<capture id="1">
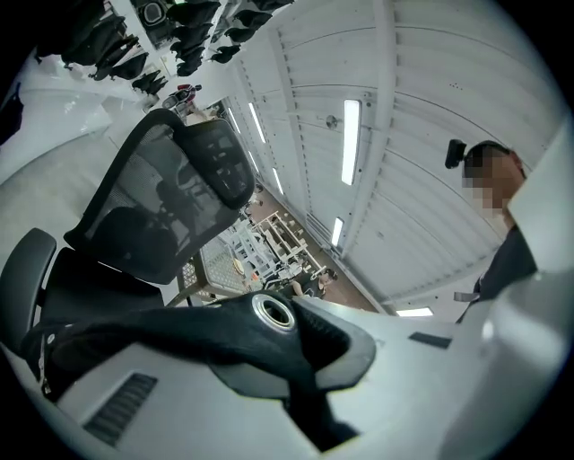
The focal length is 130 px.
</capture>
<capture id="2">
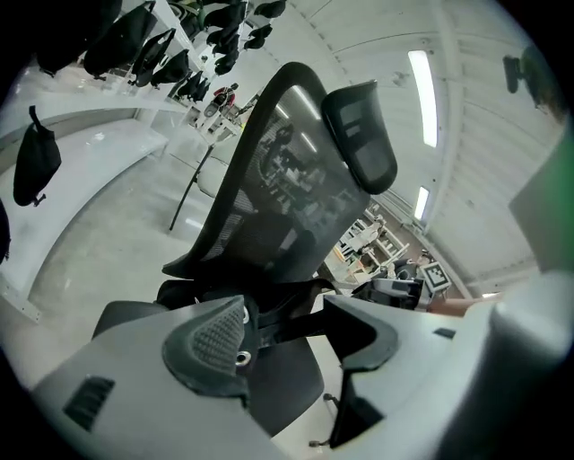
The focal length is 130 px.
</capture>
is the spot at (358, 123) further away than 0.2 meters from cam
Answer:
yes
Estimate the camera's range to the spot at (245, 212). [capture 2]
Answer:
0.26 meters
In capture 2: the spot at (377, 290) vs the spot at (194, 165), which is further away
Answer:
the spot at (194, 165)
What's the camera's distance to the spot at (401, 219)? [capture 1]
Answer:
1.88 meters
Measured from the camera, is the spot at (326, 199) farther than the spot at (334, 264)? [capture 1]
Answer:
no
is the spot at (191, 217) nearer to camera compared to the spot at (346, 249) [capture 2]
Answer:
yes
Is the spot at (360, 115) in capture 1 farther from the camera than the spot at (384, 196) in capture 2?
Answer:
no
